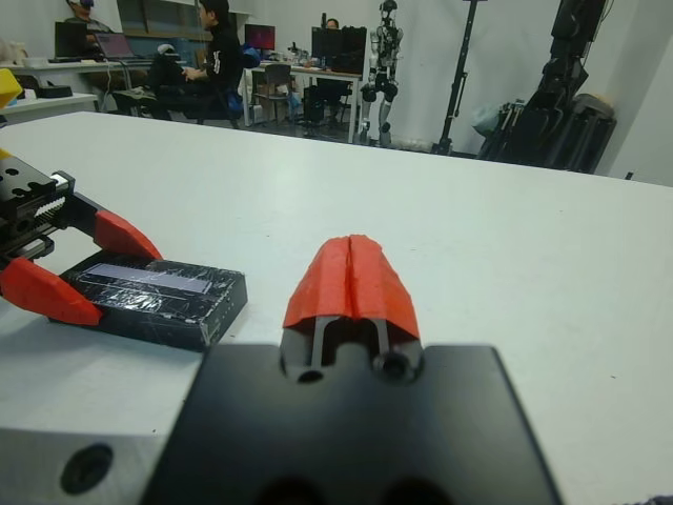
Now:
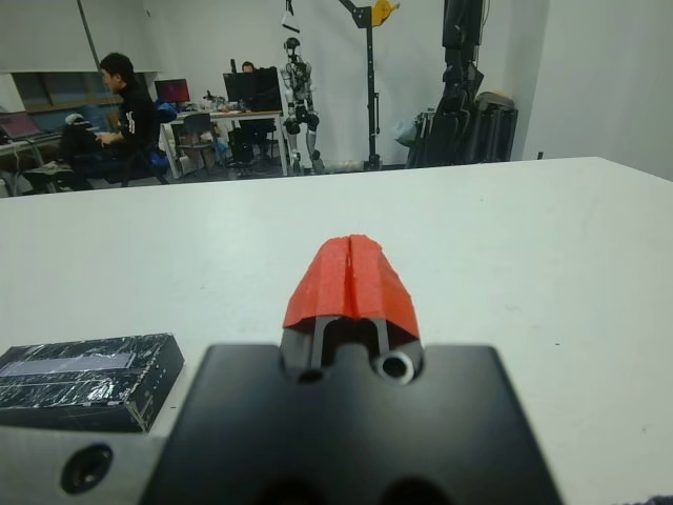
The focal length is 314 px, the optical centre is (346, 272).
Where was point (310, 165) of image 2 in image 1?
[377, 137]
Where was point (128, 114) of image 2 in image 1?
[216, 53]
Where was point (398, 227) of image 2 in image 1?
[463, 220]
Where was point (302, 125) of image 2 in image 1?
[379, 94]
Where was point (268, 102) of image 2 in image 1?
[350, 64]
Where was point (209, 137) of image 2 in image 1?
[285, 90]
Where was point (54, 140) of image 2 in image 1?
[144, 66]
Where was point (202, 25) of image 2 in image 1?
out of view
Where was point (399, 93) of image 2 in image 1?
[489, 77]
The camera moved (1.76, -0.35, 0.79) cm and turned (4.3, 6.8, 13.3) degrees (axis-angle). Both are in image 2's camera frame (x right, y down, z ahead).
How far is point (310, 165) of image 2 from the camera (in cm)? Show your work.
Match in image 1: (377, 137)
Lens distortion: small
Corrected for the turn = (377, 137) rotated by (-4.3, -6.8, -13.3) degrees = (311, 165)
Parallax in x = 311 − 310 = 1 px, too small to triangulate
Depth by eye ≈ 314.8 cm
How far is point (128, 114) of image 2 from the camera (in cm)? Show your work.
Match in image 1: (216, 53)
Lens distortion: small
Corrected for the turn = (216, 53) rotated by (-4.3, -6.8, -13.3) degrees = (131, 113)
Parallax in x = 131 − 128 = 3 px, too small to triangulate
Depth by eye ≈ 207.0 cm
